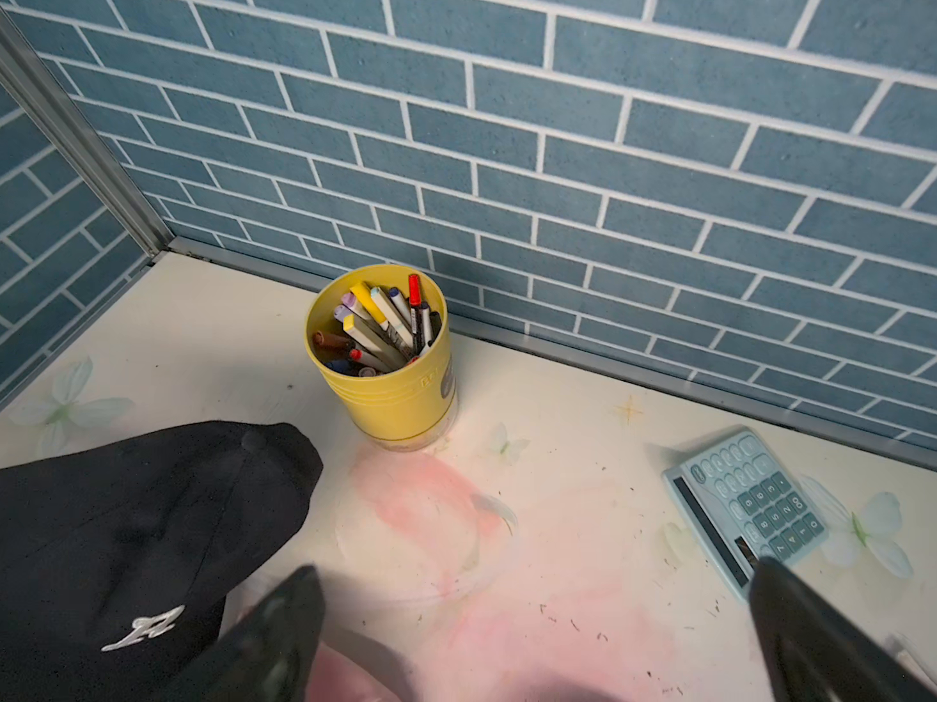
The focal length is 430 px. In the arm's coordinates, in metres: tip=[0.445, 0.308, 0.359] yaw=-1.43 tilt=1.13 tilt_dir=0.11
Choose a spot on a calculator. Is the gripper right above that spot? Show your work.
Calculator: at (743, 503)
Going straight down, the gripper lands at: (503, 667)
Gap right in the picture ≈ 0.238 m
Gap up in the picture ≈ 0.127 m
Picture right, in the arm's axes = (cos(yaw), sin(yaw)) = (cos(-1.43), sin(-1.43)) = (0.140, -0.990)
Picture up, in the arm's axes = (-sin(yaw), cos(yaw)) = (0.990, 0.140)
Move = gap right × picture right + gap up × picture up = 0.238 × (0.140, -0.990) + 0.127 × (0.990, 0.140) = (0.159, -0.218) m
Goal = tip + move = (0.445, 0.308) + (0.159, -0.218) = (0.604, 0.090) m
Distance to move = √(0.159² + (-0.218)²) = 0.270 m
Lined up (within 0.02 m)? 0.270 ≥ 0.02, so no
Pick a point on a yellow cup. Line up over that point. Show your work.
Yellow cup: at (401, 407)
Going straight down, the gripper lands at: (503, 667)
Gap right in the picture ≈ -0.097 m
Gap up in the picture ≈ 0.167 m
Picture right, in the arm's axes = (cos(yaw), sin(yaw)) = (cos(-1.43), sin(-1.43)) = (0.140, -0.990)
Picture up, in the arm's axes = (-sin(yaw), cos(yaw)) = (0.990, 0.140)
Move = gap right × picture right + gap up × picture up = -0.097 × (0.140, -0.990) + 0.167 × (0.990, 0.140) = (0.152, 0.119) m
Goal = tip + move = (0.445, 0.308) + (0.152, 0.119) = (0.597, 0.427) m
Distance to move = √(0.152² + 0.119²) = 0.193 m
Lined up to begin with (within 0.02 m)? 0.193 ≥ 0.02, so no
